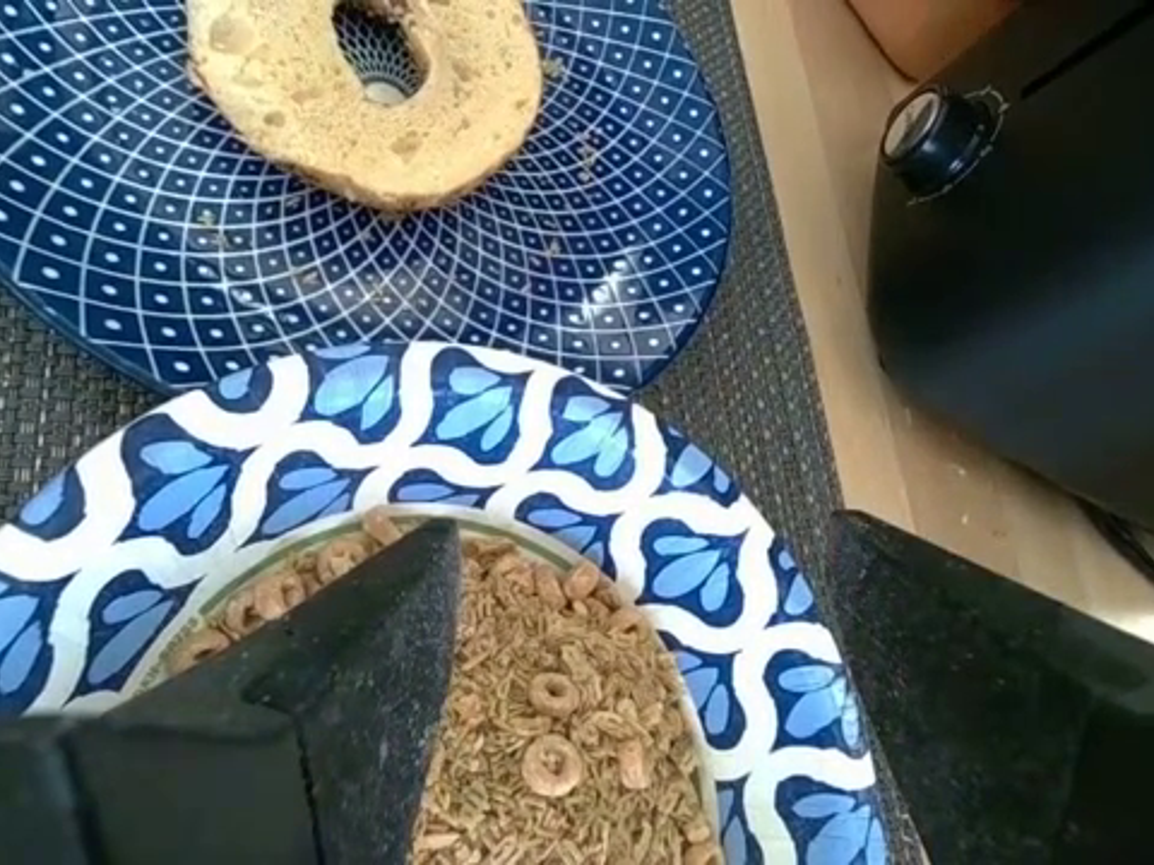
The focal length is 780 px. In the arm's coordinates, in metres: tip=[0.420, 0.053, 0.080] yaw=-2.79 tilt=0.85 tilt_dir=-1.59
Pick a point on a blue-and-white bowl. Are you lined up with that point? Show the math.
Blue-and-white bowl: pixel (395, 457)
Where the gripper would land if lowered vertically: (490, 633)
Gap right in the picture: about -0.025 m
Gap up in the picture: about 0.035 m
Picture right, in the arm's axes = (cos(yaw), sin(yaw)) = (cos(-2.79), sin(-2.79)) = (-0.939, -0.344)
Picture up, in the arm's axes = (-sin(yaw), cos(yaw)) = (0.344, -0.939)
Move = gap right * picture right + gap up * picture up = -0.025 * (-0.939, -0.344) + 0.035 * (0.344, -0.939) = (0.036, -0.024) m
Target = tip + move = (0.420, 0.053) + (0.036, -0.024) = (0.456, 0.029) m
Distance to move = sqrt(0.036^2 + (-0.024)^2) = 0.043 m
Lined up (within 0.02 m)? 0.043 >= 0.02, so no
